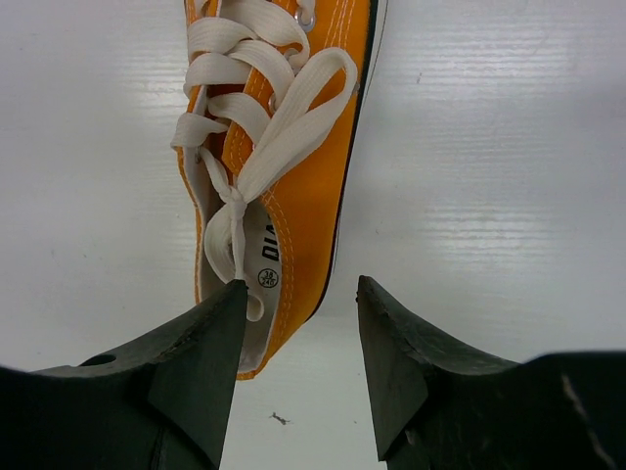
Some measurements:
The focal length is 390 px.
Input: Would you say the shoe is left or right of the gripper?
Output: left
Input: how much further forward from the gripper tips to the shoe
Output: 1 inch
